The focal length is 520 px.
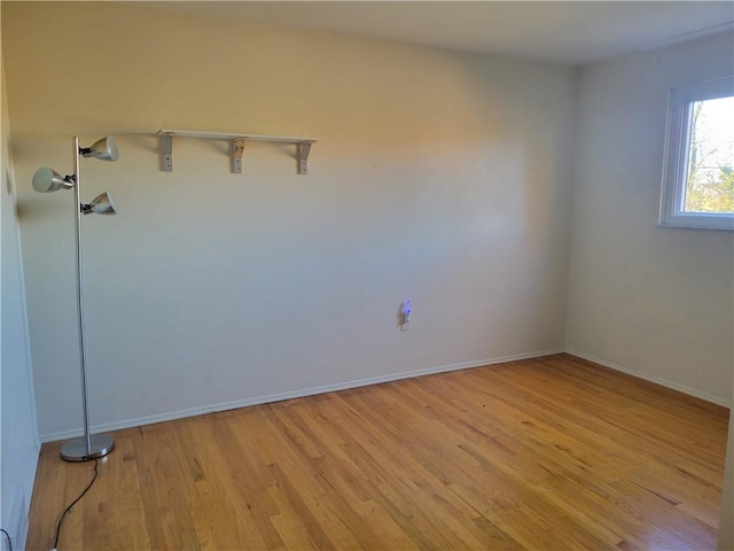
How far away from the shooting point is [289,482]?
2.43 metres

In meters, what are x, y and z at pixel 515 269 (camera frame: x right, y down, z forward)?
(1.20, -0.05, 4.18)

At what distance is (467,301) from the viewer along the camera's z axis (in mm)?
4012

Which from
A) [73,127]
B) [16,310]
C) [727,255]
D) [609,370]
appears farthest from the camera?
[609,370]

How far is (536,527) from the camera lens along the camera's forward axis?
211 centimetres

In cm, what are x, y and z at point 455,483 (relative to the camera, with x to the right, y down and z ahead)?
(42, 98, 243)

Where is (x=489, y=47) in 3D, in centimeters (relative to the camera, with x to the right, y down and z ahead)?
(85, -159, 359)

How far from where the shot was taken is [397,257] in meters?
3.69

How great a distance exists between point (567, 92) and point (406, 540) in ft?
11.8

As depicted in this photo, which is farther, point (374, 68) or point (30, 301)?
point (374, 68)

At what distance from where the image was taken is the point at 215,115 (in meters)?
3.03

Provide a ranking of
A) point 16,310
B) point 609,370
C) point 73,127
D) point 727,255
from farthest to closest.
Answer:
point 609,370 > point 727,255 > point 73,127 > point 16,310

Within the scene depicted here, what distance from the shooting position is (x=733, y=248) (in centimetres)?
325

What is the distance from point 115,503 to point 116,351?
0.94 meters

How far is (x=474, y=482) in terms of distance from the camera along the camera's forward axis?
244cm

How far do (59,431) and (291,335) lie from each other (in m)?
1.41

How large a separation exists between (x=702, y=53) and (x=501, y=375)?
8.38 ft

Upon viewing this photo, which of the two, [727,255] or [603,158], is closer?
[727,255]

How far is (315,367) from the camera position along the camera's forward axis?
3.52 meters

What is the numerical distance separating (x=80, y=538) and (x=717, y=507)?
8.69 ft

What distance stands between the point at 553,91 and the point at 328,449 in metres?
3.21

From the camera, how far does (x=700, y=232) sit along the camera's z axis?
342 centimetres

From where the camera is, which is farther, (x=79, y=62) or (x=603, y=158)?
(x=603, y=158)
